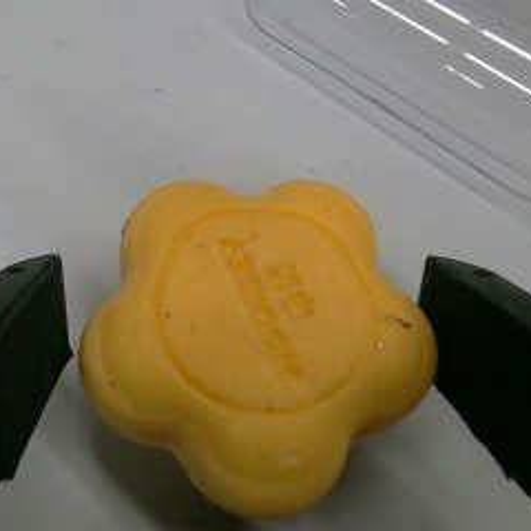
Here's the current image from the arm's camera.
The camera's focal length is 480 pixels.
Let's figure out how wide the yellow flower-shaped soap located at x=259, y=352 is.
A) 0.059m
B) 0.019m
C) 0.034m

A) 0.059m

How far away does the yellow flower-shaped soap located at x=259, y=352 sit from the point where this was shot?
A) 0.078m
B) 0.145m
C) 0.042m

A) 0.078m

